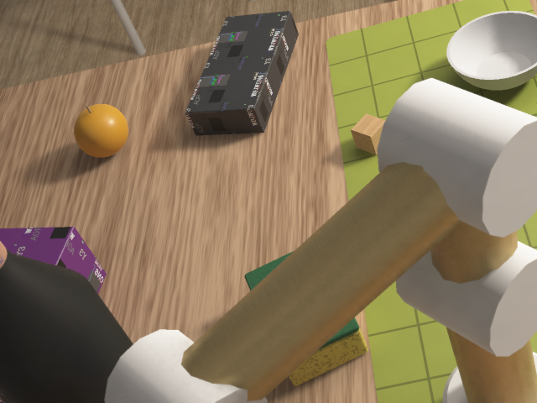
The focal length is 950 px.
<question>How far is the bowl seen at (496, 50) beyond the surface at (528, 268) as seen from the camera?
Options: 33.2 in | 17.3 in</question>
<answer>17.3 in</answer>
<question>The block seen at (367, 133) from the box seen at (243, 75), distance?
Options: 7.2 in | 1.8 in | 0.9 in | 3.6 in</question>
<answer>7.2 in</answer>
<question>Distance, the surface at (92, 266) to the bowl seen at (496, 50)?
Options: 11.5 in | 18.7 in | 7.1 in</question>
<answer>18.7 in</answer>
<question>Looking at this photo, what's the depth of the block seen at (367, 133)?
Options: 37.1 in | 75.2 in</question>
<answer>37.1 in</answer>
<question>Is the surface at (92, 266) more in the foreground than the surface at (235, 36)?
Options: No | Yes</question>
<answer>Yes</answer>
